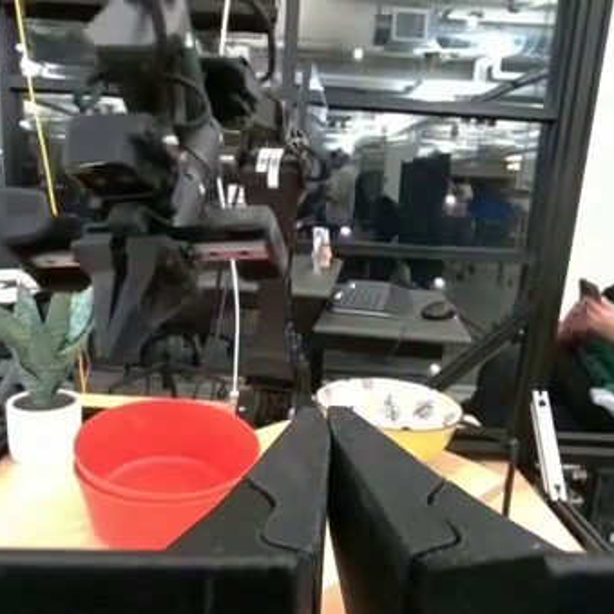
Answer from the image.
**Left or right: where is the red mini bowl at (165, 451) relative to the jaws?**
Left.

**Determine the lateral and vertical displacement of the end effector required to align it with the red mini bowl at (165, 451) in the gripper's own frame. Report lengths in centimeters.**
Left 9.3 cm, down 18.2 cm.

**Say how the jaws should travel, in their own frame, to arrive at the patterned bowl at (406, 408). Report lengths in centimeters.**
Right 11.0 cm, down 19.2 cm, forward 38.2 cm.

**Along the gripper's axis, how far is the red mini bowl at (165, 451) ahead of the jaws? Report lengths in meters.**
0.290 m.

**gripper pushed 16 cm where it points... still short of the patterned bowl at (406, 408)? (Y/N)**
Y.

